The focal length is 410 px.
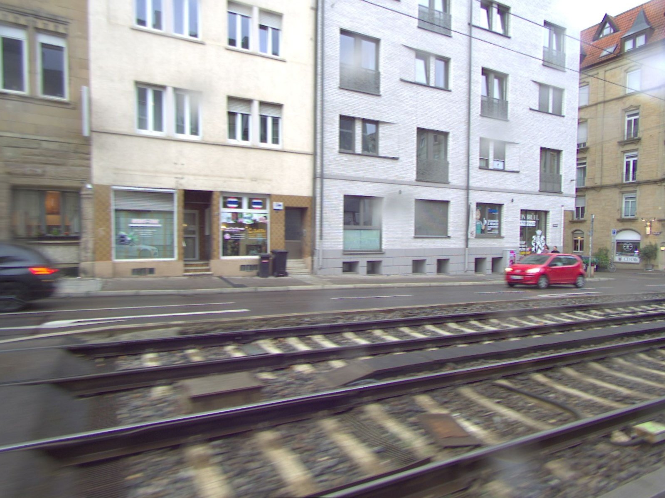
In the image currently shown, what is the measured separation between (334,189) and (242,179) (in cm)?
415

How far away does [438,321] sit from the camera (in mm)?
8732

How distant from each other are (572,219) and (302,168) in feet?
114

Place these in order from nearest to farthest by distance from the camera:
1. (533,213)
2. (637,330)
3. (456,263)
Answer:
(637,330)
(456,263)
(533,213)

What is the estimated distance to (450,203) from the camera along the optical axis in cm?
2154

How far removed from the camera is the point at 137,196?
14.3 metres

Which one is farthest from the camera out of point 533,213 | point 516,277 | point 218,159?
point 533,213

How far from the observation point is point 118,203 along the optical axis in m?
14.0

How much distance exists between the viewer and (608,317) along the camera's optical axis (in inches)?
373

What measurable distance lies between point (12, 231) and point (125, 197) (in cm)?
346

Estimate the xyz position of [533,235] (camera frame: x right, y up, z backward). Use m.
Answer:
(12.09, 0.79, -25.28)

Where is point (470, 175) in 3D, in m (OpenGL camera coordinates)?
(7.36, 3.78, -22.21)

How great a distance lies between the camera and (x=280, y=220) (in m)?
16.9

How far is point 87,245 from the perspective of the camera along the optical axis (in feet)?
44.1

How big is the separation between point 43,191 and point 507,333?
567 inches

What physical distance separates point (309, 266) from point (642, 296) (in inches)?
456

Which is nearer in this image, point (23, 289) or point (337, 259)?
point (23, 289)

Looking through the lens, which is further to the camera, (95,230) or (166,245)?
(166,245)

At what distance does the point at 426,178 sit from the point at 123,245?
1405 centimetres

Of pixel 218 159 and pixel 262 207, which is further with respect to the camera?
pixel 262 207

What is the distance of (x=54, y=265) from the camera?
28.5 ft

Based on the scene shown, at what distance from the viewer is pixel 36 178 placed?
501 inches

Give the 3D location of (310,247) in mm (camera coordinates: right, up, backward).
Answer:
(-977, 48, -17590)
